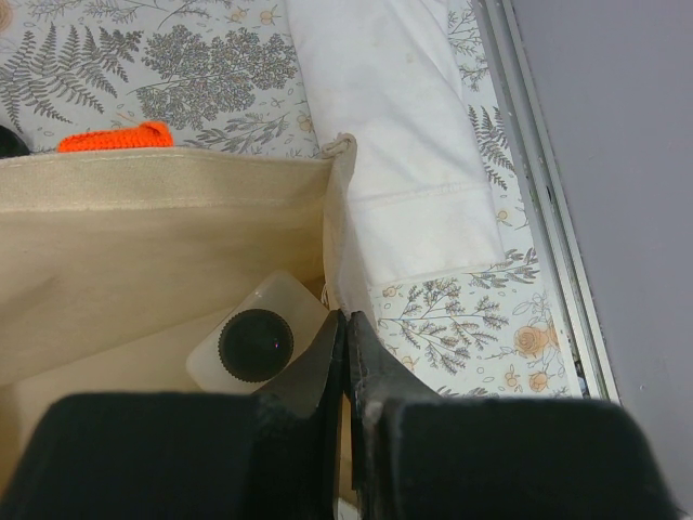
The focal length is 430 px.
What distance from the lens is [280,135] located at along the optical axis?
0.40 metres

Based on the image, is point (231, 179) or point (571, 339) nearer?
point (231, 179)

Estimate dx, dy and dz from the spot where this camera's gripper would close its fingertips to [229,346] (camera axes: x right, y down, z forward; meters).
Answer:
(-0.057, 0.020, 0.053)

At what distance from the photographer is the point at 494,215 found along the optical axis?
0.39 m

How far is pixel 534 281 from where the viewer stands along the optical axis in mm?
410

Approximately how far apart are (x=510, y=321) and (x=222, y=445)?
40.7 centimetres

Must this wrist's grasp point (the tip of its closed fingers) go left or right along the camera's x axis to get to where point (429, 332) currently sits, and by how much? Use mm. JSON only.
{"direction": "right", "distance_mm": 74}

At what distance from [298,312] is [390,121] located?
239 millimetres

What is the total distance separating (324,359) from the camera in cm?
9.9

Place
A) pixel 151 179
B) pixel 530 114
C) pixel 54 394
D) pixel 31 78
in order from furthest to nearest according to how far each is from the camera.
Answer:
pixel 530 114
pixel 31 78
pixel 54 394
pixel 151 179

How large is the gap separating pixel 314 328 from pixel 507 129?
1.096 ft

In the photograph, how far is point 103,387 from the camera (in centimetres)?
32.0

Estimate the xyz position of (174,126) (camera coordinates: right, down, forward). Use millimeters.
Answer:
(-165, -130, 396)

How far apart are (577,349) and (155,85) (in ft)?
1.61

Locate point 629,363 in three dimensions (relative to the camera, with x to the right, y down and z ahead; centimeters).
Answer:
(28.9, 10.2, 43.3)

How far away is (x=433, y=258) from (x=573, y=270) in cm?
18.5

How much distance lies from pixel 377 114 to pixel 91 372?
1.053 ft

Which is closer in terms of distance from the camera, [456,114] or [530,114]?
[456,114]

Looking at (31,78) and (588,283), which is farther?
(588,283)

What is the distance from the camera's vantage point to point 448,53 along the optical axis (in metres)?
0.41

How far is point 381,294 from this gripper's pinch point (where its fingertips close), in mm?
247

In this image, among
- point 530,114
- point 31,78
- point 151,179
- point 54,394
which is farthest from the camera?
point 530,114

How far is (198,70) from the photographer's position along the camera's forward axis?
40.5 centimetres

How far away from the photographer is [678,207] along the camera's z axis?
34.9 centimetres

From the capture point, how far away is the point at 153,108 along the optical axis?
0.40 metres

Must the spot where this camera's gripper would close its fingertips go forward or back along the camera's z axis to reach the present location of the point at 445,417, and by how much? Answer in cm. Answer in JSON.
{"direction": "back", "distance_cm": 11.6}

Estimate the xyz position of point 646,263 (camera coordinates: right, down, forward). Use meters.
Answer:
(0.277, -0.001, 0.391)
